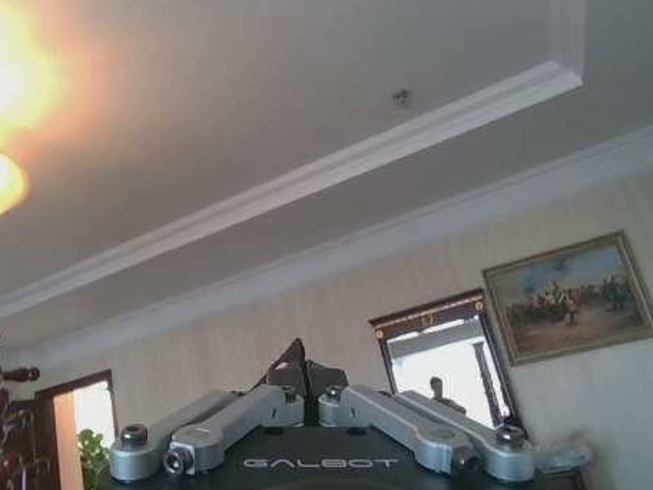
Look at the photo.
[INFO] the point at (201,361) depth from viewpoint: 4.36 m.
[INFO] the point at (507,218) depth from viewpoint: 3.65 m.
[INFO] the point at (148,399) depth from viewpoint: 4.49 m.
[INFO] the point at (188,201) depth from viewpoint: 3.12 m.
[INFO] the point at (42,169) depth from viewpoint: 2.43 m.
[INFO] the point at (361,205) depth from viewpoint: 3.48 m.
